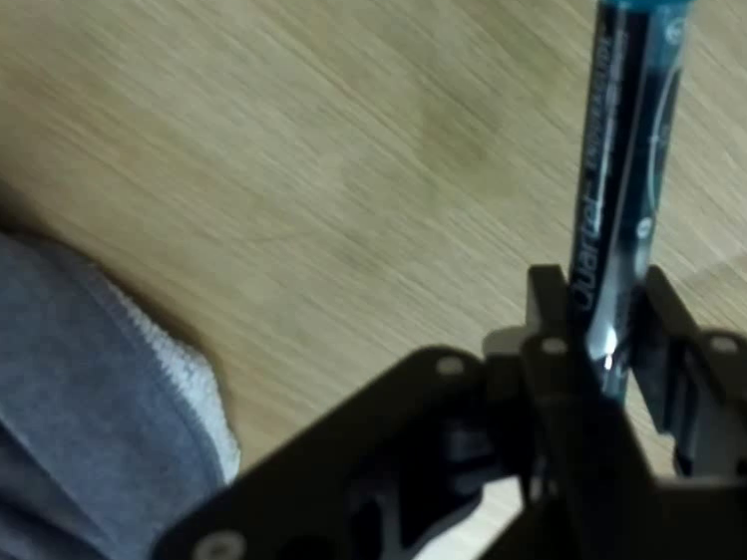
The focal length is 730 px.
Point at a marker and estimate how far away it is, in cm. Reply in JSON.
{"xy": [628, 134], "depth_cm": 12.8}
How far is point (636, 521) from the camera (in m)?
0.078
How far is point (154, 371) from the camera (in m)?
0.217
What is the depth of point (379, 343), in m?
0.233
